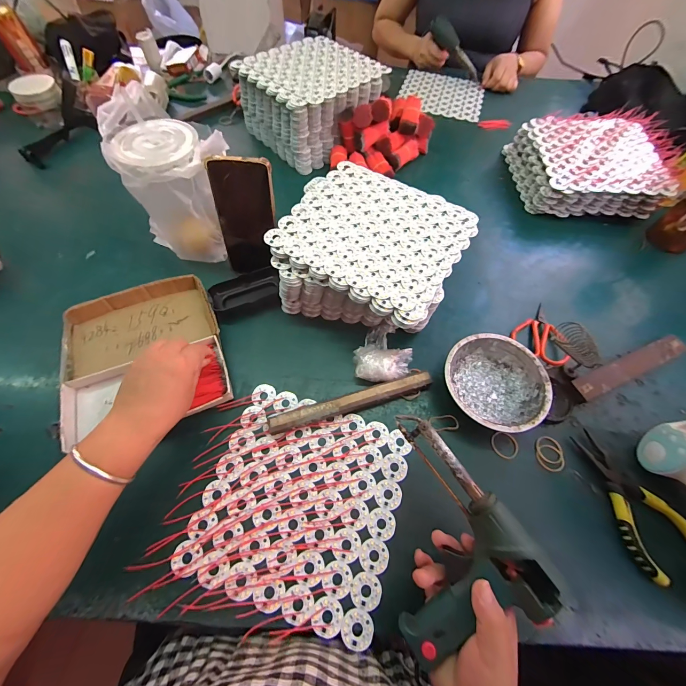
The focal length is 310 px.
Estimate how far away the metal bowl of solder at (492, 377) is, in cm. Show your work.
Edge pixels: (445, 383), (551, 383)
Real size ≈ 13.9 cm
Size in the image = 551 − 445 = 106 px
Distance = focal length × real size ÷ size in the image = 310 × 13.9 ÷ 106 = 40.7 cm
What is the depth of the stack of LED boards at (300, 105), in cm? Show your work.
Edge pixels: (337, 42), (258, 140)
Real size ≈ 27.0 cm
Size in the image = √((337 − 258)² + (140 − 42)²) = 126 px
Distance = focal length × real size ÷ size in the image = 310 × 27.0 ÷ 126 = 66.4 cm
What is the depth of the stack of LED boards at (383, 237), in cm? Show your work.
Edge pixels: (266, 232), (443, 299)
Real size ≈ 28.2 cm
Size in the image = √((443 − 266)² + (299 − 232)²) = 189 px
Distance = focal length × real size ÷ size in the image = 310 × 28.2 ÷ 189 = 46.3 cm
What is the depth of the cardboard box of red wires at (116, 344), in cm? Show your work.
Edge pixels: (59, 381), (219, 334)
Real size ≈ 22.5 cm
Size in the image = √((219 − 59)² + (381 − 334)²) = 167 px
Distance = focal length × real size ÷ size in the image = 310 × 22.5 ÷ 167 = 41.8 cm
